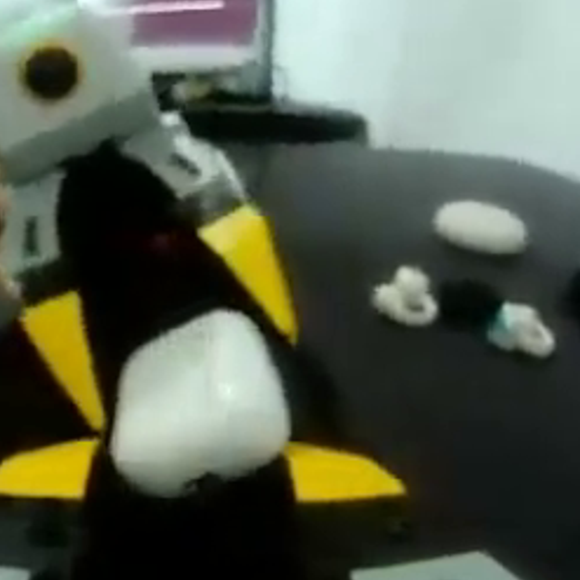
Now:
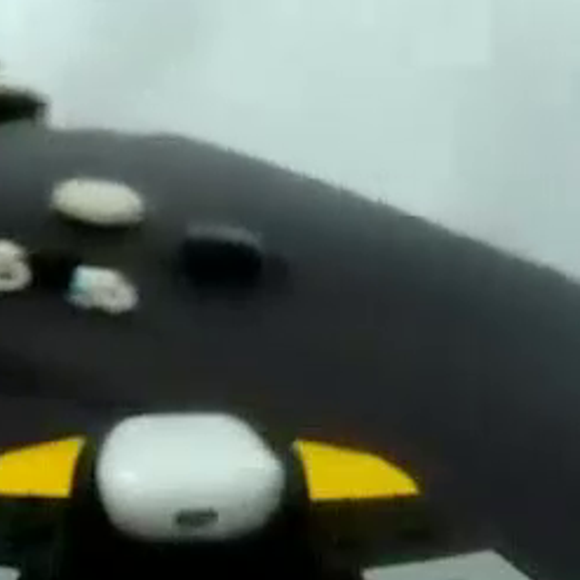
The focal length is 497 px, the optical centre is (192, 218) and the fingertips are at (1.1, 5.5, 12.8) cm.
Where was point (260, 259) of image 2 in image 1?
out of view
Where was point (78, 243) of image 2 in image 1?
[468, 273]
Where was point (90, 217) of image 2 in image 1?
[475, 245]
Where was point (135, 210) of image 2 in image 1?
[518, 239]
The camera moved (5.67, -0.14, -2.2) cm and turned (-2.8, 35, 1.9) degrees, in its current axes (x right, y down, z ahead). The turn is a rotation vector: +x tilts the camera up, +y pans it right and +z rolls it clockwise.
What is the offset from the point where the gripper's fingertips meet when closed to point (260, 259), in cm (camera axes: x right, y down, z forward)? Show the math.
In image 1: out of view, so can't triangulate
Depth ≈ 30.7 cm
Right of the camera = (x − centre x) × depth / focal length = (260 − 192) × 30.7 / 497 = 4.2 cm
Down from the camera = (y − centre y) × depth / focal length = (259 − 218) × 30.7 / 497 = 2.5 cm
Offset = (right, down, depth) − fingertips = (4.2, 2.5, 30.7) − (1.1, 5.5, 12.8) = (3.1, -3.0, 17.9) cm
Between the fingers? no
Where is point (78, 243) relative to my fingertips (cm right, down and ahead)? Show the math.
In image 1: (468, 273)
Lens distortion: too large to triangulate
Depth ≈ 31.3 cm
Right of the camera = (x − centre x) × depth / focal length = (78 − 192) × 31.3 / 497 = -7.2 cm
Down from the camera = (y − centre y) × depth / focal length = (243 − 218) × 31.3 / 497 = 1.6 cm
Offset = (right, down, depth) − fingertips = (-7.2, 1.6, 31.3) − (1.1, 5.5, 12.8) = (-8.3, -3.9, 18.5) cm
Between the fingers? no
